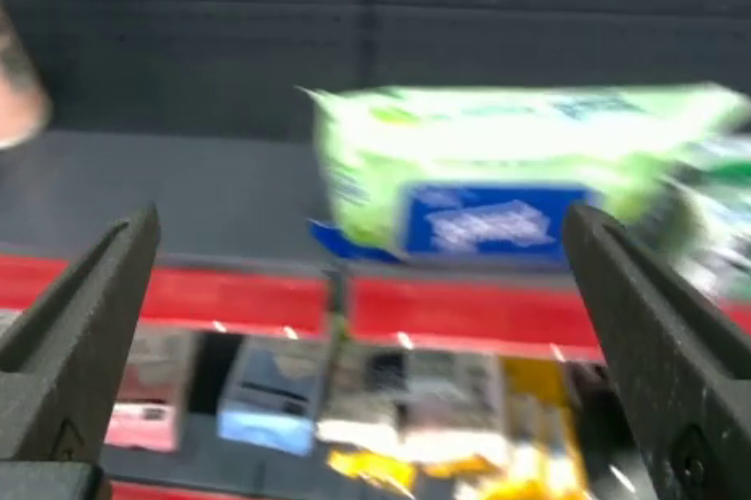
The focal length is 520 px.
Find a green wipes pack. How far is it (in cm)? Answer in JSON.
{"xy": [455, 164], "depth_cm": 26.5}
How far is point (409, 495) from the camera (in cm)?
67.8
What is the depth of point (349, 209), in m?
0.296
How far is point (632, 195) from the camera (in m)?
0.280
